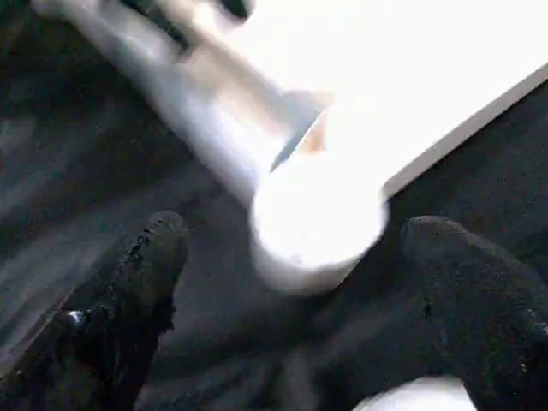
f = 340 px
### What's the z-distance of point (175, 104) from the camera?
approximately 23.4 cm

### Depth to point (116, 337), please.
approximately 6.4 cm

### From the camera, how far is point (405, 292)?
approximately 17.2 cm

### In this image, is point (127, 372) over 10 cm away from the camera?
no

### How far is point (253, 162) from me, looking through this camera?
approximately 21.3 cm

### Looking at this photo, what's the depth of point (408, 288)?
approximately 17.4 cm

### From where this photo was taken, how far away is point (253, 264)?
approximately 17.3 cm

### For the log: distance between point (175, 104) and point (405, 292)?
approximately 18.8 cm

